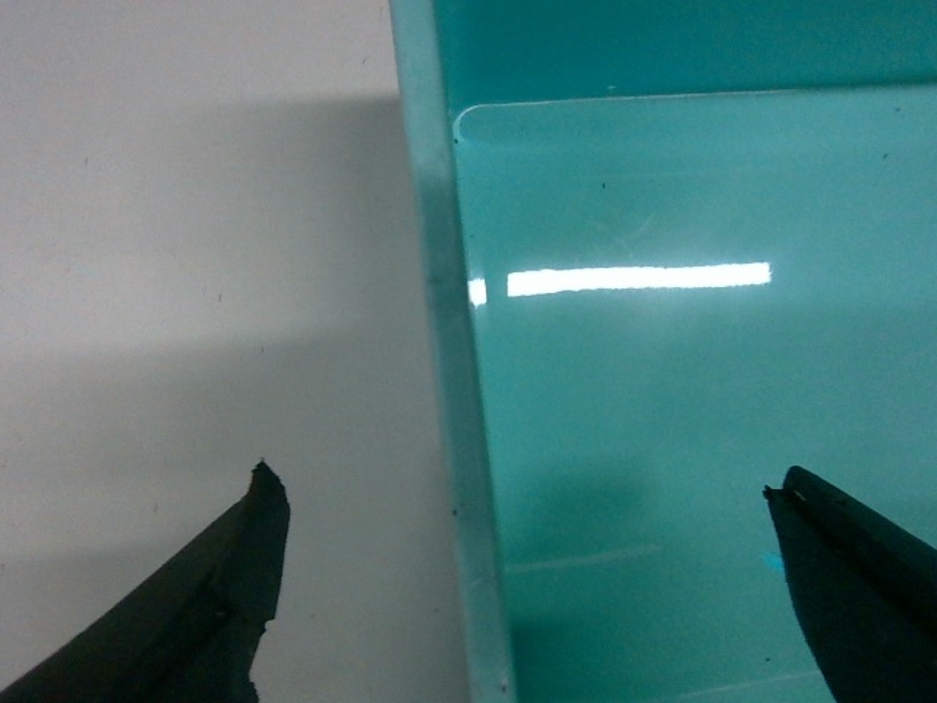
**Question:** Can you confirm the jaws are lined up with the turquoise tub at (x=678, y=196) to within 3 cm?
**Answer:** No

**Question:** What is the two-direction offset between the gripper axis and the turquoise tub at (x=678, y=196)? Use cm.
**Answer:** Move 4.6 cm to the right and 2.7 cm up.

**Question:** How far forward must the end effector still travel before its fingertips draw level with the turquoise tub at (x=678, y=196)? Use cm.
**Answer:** About 9.1 cm, forward only.

